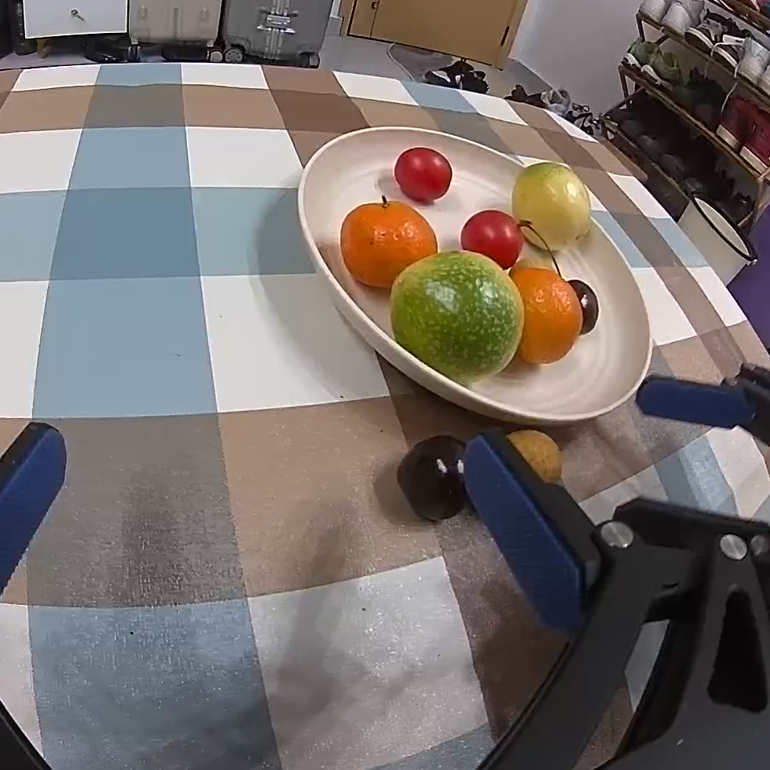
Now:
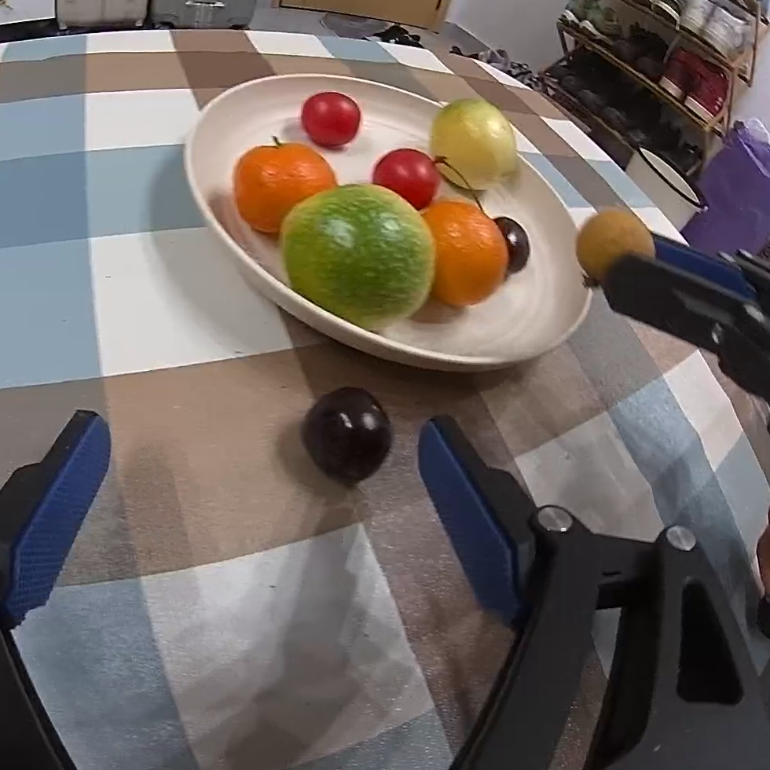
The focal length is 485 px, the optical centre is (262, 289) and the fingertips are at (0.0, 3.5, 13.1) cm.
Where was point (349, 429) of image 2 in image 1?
[443, 474]
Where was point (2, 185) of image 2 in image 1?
[108, 213]
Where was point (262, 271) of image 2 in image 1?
[368, 321]
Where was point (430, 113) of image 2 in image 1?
[511, 171]
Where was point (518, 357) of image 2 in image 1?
[587, 415]
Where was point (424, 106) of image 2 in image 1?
[506, 163]
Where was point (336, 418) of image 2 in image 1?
[433, 464]
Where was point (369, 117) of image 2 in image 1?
[457, 173]
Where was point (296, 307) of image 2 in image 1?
[397, 358]
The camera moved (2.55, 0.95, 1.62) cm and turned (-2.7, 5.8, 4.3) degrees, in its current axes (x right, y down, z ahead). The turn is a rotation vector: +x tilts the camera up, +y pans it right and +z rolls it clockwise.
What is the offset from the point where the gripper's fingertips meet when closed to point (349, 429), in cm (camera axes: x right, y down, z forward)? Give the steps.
In image 1: (443, 474)
Lens distortion: too large to triangulate
Depth ≈ 14.7 cm
Right of the camera ≈ 2.8 cm
Down from the camera ≈ 4.4 cm
Offset = (right, down, depth) - fingertips = (2.8, 4.4, 14.7) - (0.0, 3.5, 13.1) = (2.8, 0.9, 1.6) cm
Would closing now pinch that exact spot? maybe
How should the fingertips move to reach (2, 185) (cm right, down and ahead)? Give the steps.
In image 1: (108, 213)
Lens distortion: too large to triangulate
Depth ≈ 22.9 cm
Right of the camera ≈ -13.9 cm
Down from the camera ≈ -5.6 cm
Offset = (right, down, depth) - fingertips = (-13.9, -5.6, 22.9) - (0.0, 3.5, 13.1) = (-13.9, -9.1, 9.8) cm
Would closing now pinch that exact spot? no
